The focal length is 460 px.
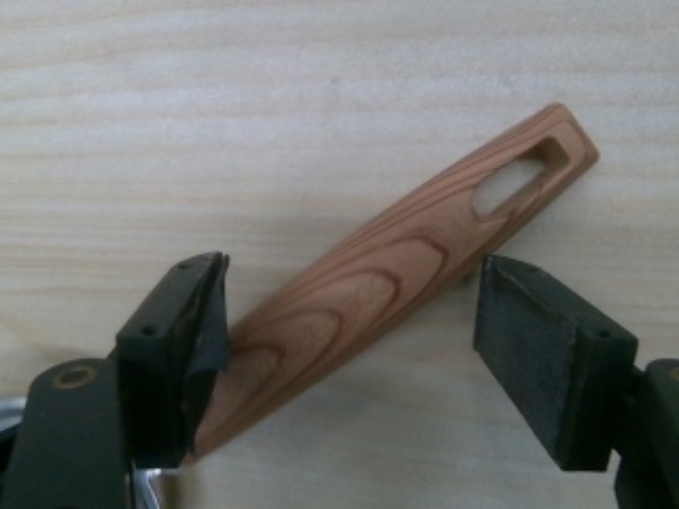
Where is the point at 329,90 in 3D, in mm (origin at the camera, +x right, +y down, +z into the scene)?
(-3, -42, 118)

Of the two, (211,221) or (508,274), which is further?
(211,221)

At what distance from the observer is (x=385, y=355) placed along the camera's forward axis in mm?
130

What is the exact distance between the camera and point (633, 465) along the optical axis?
6.8 centimetres

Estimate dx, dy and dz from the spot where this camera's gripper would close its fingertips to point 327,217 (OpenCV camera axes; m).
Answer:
(-0.005, -0.016, 0.012)

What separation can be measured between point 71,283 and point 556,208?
0.456 feet

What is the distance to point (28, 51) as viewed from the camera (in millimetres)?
124

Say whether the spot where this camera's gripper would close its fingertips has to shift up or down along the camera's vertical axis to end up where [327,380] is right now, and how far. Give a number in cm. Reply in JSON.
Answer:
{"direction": "down", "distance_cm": 3.0}

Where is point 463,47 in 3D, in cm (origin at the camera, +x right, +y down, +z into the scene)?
(3.0, -5.0, 11.3)

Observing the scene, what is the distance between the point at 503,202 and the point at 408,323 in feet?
0.132

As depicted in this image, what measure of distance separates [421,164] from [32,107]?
112 mm

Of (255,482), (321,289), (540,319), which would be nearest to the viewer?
(540,319)

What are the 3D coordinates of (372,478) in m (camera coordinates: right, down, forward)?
(0.010, 0.067, 0.138)

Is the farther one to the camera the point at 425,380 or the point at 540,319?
the point at 425,380

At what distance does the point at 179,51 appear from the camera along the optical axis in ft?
0.394

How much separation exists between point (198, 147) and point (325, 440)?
0.092 metres

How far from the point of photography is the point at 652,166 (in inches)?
4.49

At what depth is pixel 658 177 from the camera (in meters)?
0.114

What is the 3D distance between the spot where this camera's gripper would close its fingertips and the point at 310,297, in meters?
0.012

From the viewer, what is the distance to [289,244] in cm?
12.7

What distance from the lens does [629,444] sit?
7.0 centimetres

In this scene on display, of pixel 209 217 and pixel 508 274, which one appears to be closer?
pixel 508 274

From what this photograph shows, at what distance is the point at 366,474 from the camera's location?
13.8cm

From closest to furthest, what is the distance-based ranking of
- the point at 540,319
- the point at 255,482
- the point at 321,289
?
the point at 540,319
the point at 321,289
the point at 255,482

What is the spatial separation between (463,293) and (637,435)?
6.0 centimetres

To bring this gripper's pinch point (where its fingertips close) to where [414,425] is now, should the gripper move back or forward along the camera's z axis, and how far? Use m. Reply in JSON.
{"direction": "forward", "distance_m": 0.020}
